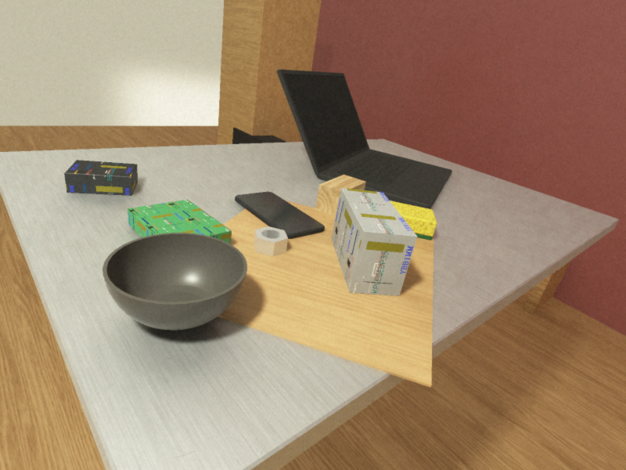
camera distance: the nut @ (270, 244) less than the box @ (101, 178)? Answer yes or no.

yes

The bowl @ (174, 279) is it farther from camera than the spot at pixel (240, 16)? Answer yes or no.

no

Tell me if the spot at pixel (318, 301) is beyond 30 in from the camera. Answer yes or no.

no

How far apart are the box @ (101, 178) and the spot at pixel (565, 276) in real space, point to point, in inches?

approx. 99.5 in

